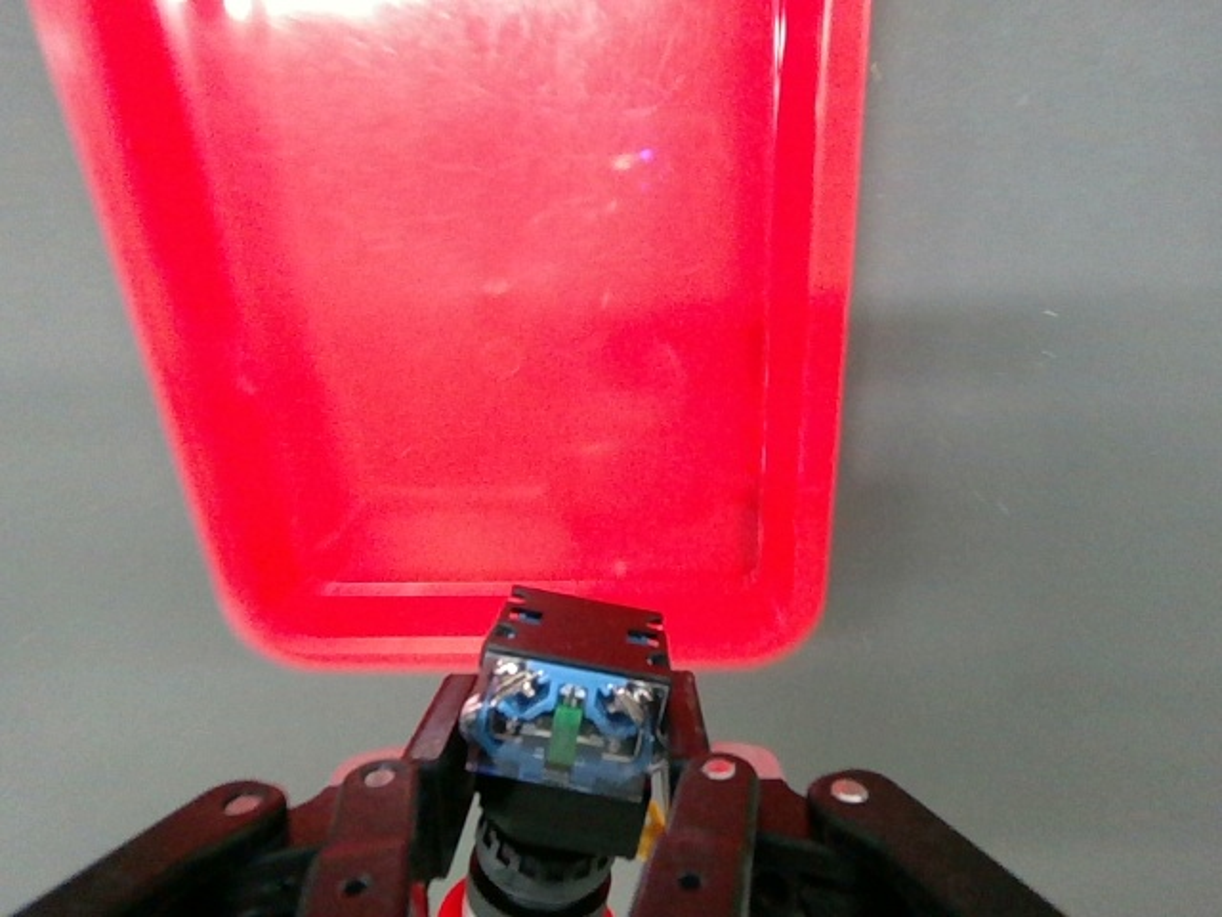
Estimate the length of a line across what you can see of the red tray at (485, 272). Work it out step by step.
True size ≈ 26.2 cm
Opposite edges: (140, 334), (842, 334)
Size in pixels = 842 - 140 = 702 px
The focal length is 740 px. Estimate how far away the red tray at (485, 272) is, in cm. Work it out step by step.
Distance = focal length × true size / size in pixels = 740 × 26.2 / 702 = 27.6 cm
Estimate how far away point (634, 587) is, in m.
0.343
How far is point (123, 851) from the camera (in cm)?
9.9
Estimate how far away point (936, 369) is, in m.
0.298
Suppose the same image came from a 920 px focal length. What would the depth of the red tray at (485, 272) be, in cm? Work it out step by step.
Distance = focal length × true size / size in pixels = 920 × 26.2 / 702 = 34.3 cm
